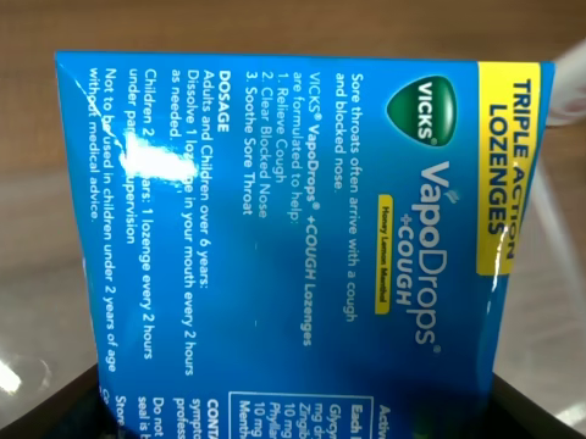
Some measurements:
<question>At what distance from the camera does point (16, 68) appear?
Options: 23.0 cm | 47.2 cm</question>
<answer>23.0 cm</answer>
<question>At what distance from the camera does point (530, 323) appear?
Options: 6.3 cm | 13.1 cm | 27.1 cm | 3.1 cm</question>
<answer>27.1 cm</answer>
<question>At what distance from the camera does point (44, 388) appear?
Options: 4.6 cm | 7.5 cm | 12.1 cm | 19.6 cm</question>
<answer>19.6 cm</answer>
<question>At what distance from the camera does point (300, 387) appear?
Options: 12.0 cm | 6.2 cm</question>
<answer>6.2 cm</answer>
